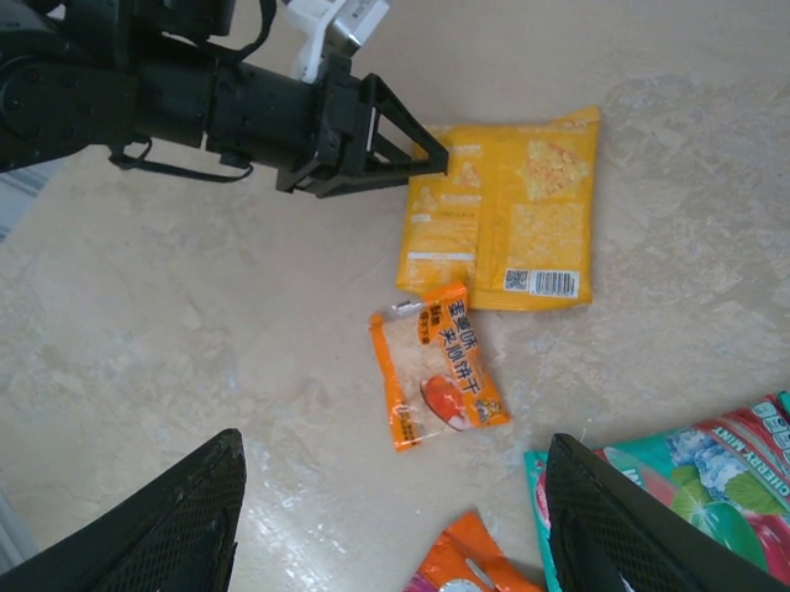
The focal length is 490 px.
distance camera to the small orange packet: 13 inches
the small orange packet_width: 3 inches
